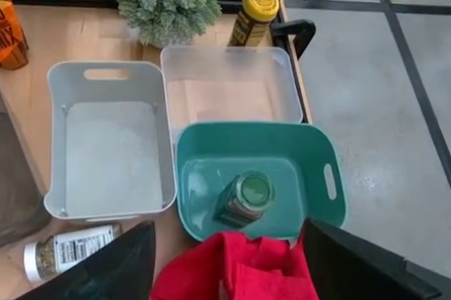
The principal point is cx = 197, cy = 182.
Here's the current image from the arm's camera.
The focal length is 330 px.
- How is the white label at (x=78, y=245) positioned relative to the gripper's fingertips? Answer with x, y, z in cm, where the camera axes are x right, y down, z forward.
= [-14.2, 5.2, 25.5]
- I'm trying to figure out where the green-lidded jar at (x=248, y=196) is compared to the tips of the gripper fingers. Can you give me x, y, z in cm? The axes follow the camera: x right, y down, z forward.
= [4.3, -0.3, 23.1]
